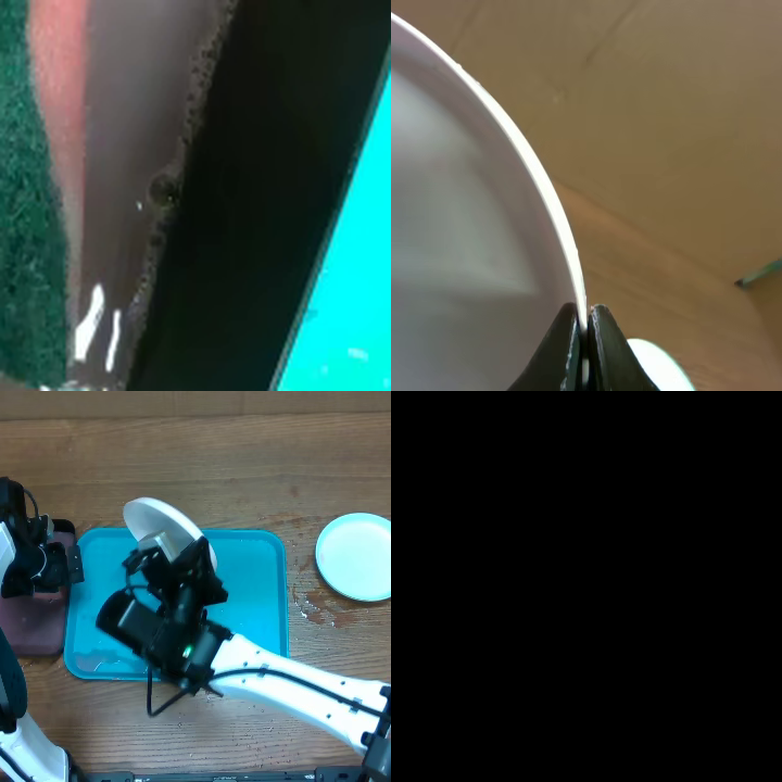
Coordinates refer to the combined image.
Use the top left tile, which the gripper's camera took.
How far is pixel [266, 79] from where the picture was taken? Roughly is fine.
0.11 meters

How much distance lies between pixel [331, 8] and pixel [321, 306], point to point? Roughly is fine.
0.07 meters

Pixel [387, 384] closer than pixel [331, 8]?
Nope

